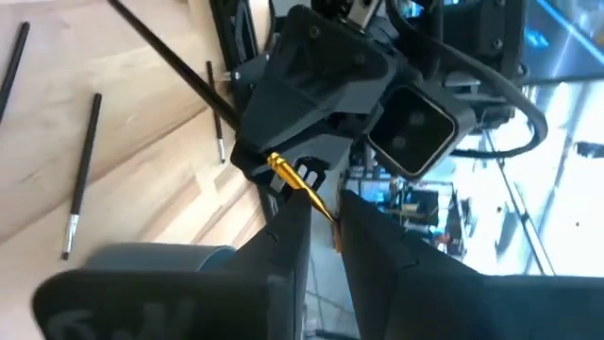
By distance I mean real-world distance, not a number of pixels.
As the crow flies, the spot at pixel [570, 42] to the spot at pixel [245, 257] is 99.3 cm.
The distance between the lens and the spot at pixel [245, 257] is 6.1 cm.
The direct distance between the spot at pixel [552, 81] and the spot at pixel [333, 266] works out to 398.8 cm.
